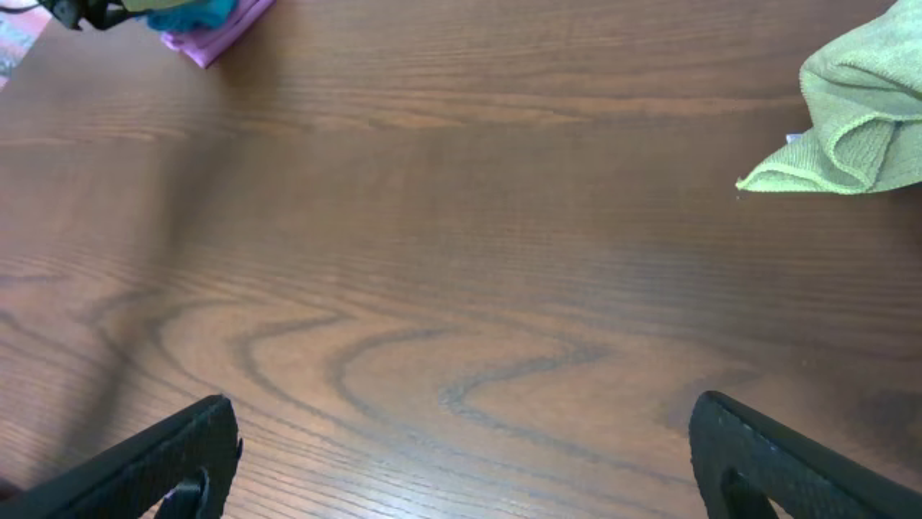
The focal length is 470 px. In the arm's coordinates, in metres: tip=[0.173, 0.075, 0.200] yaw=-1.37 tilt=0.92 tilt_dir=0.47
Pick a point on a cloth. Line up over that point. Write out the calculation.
Cloth: at (856, 153)
Going straight down, the gripper lands at: (576, 463)
Offset right in the image: about 0.180 m
Offset up in the image: about 0.164 m
Image right, in the arm's axes = (cos(yaw), sin(yaw)) = (cos(-1.37), sin(-1.37)) = (0.199, -0.980)
Image up, in the arm's axes = (-sin(yaw), cos(yaw)) = (0.980, 0.199)
Move = offset right * image right + offset up * image up = 0.180 * (0.199, -0.980) + 0.164 * (0.980, 0.199) = (0.197, -0.144) m
Target = tip + move = (0.173, 0.075) + (0.197, -0.144) = (0.370, -0.069) m
Length of the move = sqrt(0.197^2 + (-0.144)^2) = 0.244 m
Lined up before the move (within 0.02 m)? 0.244 >= 0.02, so no
